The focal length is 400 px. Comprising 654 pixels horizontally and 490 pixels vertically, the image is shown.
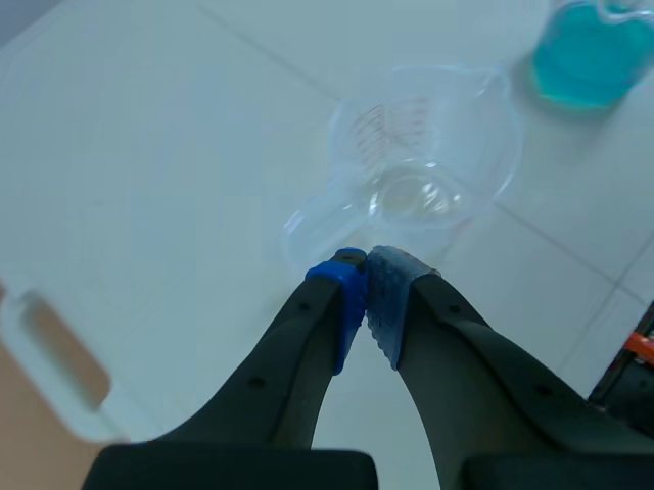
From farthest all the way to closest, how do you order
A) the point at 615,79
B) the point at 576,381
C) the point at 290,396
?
the point at 615,79 > the point at 576,381 > the point at 290,396

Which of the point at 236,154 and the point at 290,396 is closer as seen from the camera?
the point at 290,396

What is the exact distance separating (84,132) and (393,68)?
25.4 cm

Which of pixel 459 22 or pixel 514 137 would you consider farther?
pixel 459 22

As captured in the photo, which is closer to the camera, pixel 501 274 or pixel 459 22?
pixel 501 274

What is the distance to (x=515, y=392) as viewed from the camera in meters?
0.062

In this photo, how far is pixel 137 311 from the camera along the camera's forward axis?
268 millimetres

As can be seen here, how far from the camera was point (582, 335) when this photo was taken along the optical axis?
24.2 cm

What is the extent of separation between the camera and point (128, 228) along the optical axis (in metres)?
0.290

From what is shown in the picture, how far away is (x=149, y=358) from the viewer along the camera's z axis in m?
0.257

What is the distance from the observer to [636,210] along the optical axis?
0.264 m

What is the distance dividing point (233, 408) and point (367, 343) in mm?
195

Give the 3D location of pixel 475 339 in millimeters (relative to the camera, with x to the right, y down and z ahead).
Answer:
(27, 16, 76)

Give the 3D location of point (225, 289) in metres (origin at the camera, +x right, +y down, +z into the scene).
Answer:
(-0.070, 0.025, 0.269)

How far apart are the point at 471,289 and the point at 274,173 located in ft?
0.524

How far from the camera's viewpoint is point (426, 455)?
0.228 meters

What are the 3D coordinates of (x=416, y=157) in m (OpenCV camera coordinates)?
(0.062, -0.069, 0.290)

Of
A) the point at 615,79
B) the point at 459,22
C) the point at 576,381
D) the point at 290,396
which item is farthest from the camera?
the point at 459,22

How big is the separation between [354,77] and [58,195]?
0.807ft

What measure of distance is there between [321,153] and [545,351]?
19.9 cm

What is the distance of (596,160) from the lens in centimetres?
27.8

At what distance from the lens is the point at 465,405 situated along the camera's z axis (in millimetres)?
76

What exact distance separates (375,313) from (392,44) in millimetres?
279
